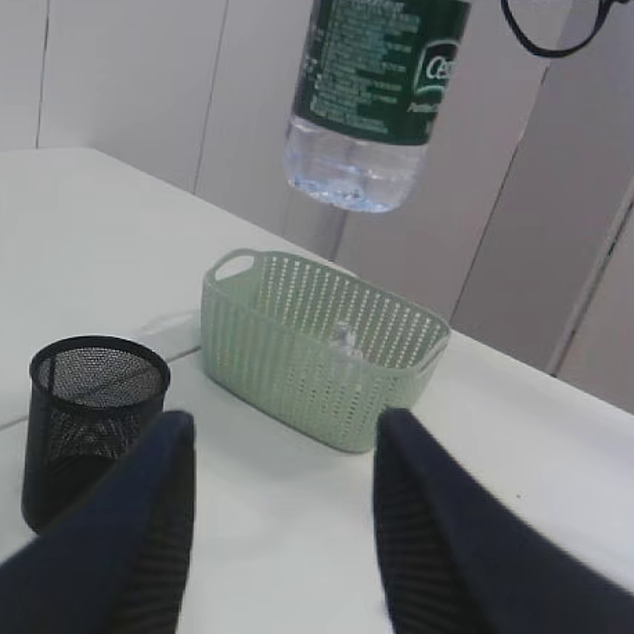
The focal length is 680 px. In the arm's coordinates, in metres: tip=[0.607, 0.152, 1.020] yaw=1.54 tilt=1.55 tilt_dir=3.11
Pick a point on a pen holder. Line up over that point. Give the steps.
Pen holder: pixel (94, 428)
Where the gripper would land: below the picture
Offset right in the picture ≈ -0.069 m
Offset up in the picture ≈ 0.222 m
Picture right, in the arm's axes = (cos(yaw), sin(yaw)) = (cos(1.54), sin(1.54)) = (0.031, 1.000)
Picture up, in the arm's axes = (-sin(yaw), cos(yaw)) = (-1.000, 0.031)
Move = offset right × picture right + offset up × picture up = -0.069 × (0.031, 1.000) + 0.222 × (-1.000, 0.031) = (-0.224, -0.062) m
New position = tip + move = (0.607, 0.152) + (-0.224, -0.062) = (0.383, 0.090) m
Length of the move = √((-0.224)² + (-0.062)²) = 0.232 m
Lined up already (within 0.02 m)? 0.232 ≥ 0.02, so no
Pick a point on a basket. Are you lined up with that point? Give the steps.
Basket: pixel (321, 345)
Where the gripper would land: below the picture
Offset right in the picture ≈ 0.069 m
Offset up in the picture ≈ 0.366 m
Picture right, in the arm's axes = (cos(yaw), sin(yaw)) = (cos(1.54), sin(1.54)) = (0.031, 1.000)
Picture up, in the arm's axes = (-sin(yaw), cos(yaw)) = (-1.000, 0.031)
Move = offset right × picture right + offset up × picture up = 0.069 × (0.031, 1.000) + 0.366 × (-1.000, 0.031) = (-0.364, 0.080) m
New position = tip + move = (0.607, 0.152) + (-0.364, 0.080) = (0.243, 0.232) m
Length of the move = √((-0.364)² + 0.080²) = 0.373 m
Lined up (within 0.02 m)? 0.373 ≥ 0.02, so no
